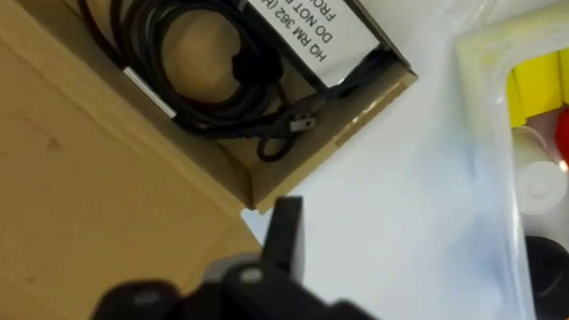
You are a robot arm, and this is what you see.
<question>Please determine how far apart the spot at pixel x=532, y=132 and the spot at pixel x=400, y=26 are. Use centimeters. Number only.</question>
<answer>12.4</answer>
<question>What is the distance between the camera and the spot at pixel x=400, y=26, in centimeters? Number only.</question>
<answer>37.5</answer>
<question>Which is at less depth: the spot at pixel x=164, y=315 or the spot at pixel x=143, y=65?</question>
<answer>spot at pixel x=164, y=315</answer>
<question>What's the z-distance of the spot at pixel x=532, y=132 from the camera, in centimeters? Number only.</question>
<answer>40.2</answer>
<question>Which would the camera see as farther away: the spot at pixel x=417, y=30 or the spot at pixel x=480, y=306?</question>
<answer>spot at pixel x=480, y=306</answer>
